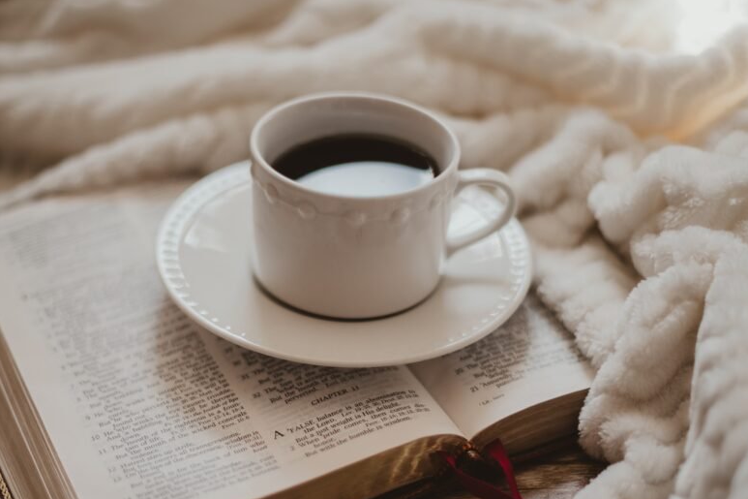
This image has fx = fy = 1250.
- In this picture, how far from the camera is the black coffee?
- 21.2 in.
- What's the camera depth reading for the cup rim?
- 21.1 in.
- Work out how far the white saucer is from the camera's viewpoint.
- 19.9 in.
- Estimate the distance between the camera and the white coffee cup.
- 19.1 in.
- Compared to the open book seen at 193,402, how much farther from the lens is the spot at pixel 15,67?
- 6.4 in.
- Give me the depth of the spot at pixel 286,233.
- 19.6 in.
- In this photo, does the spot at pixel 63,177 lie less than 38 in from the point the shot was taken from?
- Yes.
